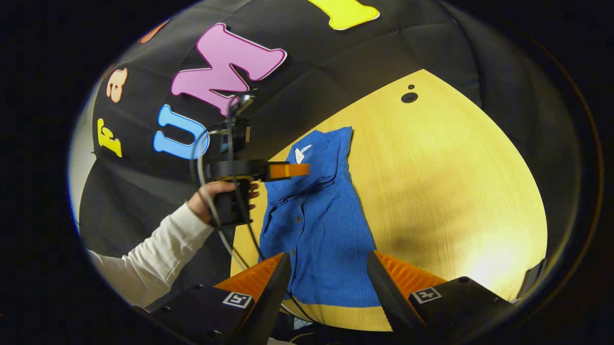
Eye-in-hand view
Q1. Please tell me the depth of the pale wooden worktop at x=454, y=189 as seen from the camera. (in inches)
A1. 8.8 inches.

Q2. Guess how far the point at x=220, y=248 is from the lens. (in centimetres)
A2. Roughly 110.4 centimetres from the viewpoint.

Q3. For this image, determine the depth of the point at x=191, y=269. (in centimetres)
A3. Around 86.5 centimetres.

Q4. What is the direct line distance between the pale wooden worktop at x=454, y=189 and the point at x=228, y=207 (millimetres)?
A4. Looks like 393 millimetres.

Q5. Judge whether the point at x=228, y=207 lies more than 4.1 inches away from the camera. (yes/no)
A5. yes

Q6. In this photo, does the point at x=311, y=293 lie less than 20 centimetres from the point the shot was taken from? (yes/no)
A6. no

